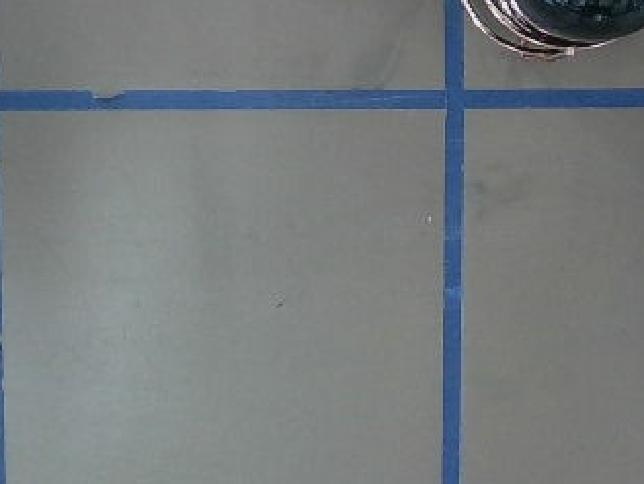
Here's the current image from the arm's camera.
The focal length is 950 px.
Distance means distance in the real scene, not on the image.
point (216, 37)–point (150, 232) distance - 10.9 centimeters.
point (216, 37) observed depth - 49.8 centimeters.
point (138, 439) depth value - 53.5 centimeters.
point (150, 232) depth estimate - 51.7 centimeters.
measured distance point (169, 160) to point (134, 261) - 5.7 centimeters.
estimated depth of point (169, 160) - 51.0 centimeters.
